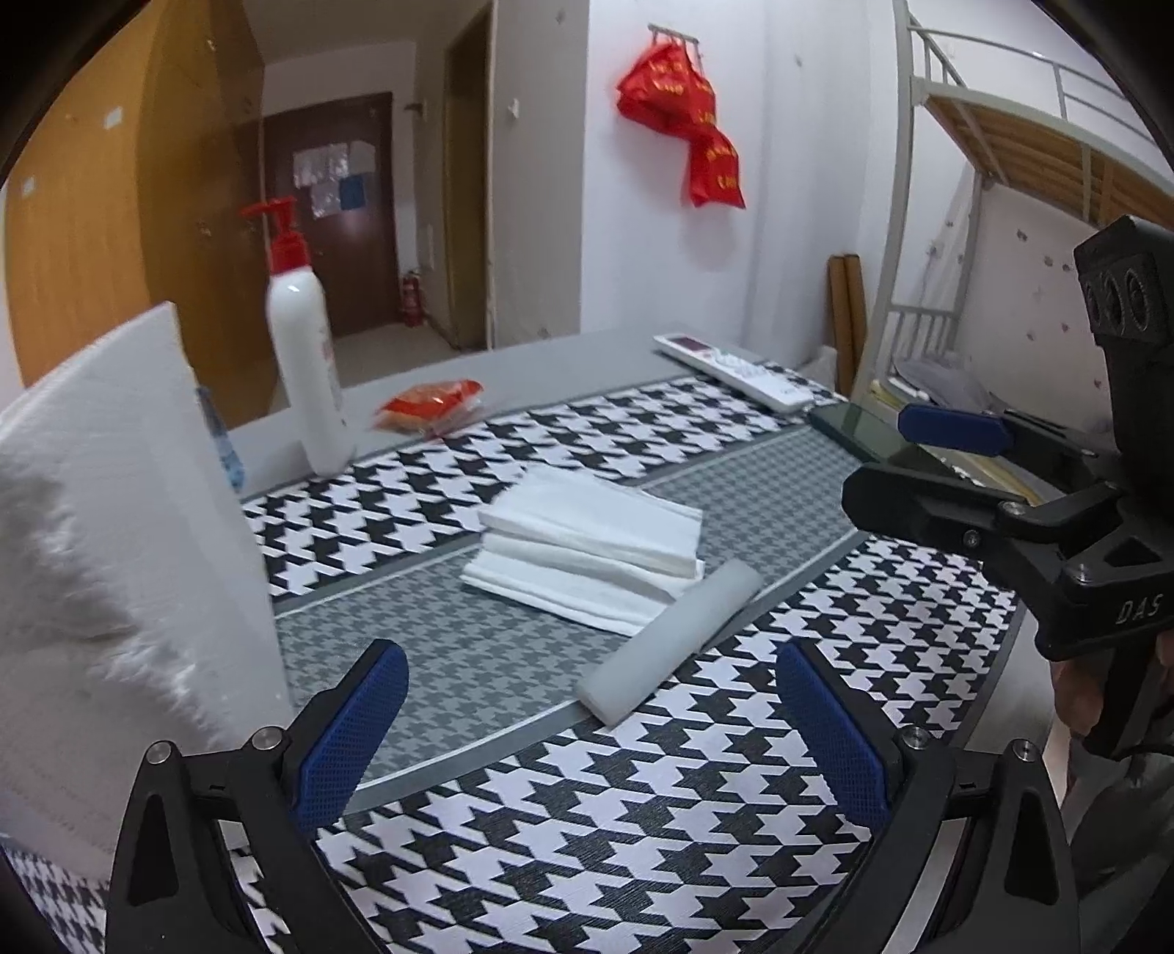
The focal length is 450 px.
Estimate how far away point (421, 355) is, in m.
2.613
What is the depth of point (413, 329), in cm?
308.3
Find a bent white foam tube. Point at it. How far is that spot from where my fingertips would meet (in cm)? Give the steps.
Where the fingertips would meet: pixel (589, 628), depth: about 13.1 cm
Bent white foam tube: pixel (650, 657), depth: about 17.4 cm
Forward = object depth - fingertip depth = 17.4 - 13.1 = 4.3 cm
Right of the fingertips: about 2.4 cm
Down from the fingertips: about 2.4 cm
Total distance = sqrt(forward^2 + right^2 + down^2) = sqrt(4.3^2 + 2.4^2 + 2.4^2) = 5.5 cm
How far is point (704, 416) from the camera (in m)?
0.363
